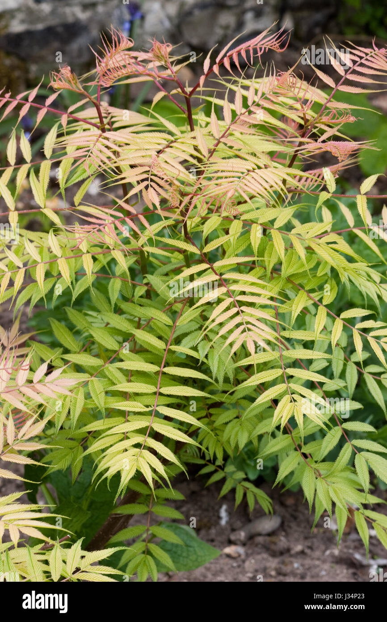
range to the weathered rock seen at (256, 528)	1.2 m
